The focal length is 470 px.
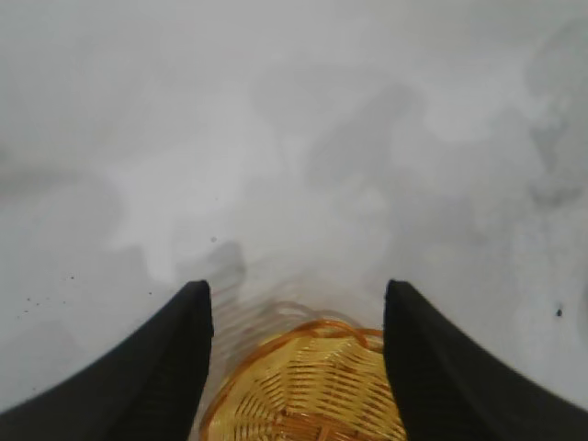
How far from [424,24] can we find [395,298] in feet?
0.83

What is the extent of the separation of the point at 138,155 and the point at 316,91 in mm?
109

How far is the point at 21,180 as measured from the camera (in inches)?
8.93

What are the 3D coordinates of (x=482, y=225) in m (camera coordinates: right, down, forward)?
(0.121, 0.011, 0.315)

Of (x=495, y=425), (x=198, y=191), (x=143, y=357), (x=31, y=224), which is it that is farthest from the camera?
(x=198, y=191)

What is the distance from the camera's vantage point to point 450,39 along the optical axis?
318 millimetres

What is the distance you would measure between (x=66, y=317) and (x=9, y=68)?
0.393 feet

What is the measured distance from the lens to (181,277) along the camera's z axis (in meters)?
0.25

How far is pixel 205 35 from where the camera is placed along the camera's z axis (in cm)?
25.8

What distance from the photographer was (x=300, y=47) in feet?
0.91

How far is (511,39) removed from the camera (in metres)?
0.34

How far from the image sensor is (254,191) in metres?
0.27

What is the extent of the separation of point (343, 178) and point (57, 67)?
16.2cm

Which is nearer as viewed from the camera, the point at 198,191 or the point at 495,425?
the point at 495,425

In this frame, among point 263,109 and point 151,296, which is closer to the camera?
point 151,296

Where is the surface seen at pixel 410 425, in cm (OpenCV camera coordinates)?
(2.4, 4.7, 10.3)

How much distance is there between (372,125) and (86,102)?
0.16 metres

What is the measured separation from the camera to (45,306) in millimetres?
227

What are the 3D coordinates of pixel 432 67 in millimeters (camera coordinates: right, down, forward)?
(86, -92, 311)

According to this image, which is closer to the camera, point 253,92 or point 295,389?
point 295,389

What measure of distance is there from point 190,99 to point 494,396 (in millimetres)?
220

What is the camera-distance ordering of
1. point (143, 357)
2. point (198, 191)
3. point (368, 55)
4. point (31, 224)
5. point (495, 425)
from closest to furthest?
point (495, 425) < point (143, 357) < point (31, 224) < point (198, 191) < point (368, 55)

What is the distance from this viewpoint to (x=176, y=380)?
93 millimetres
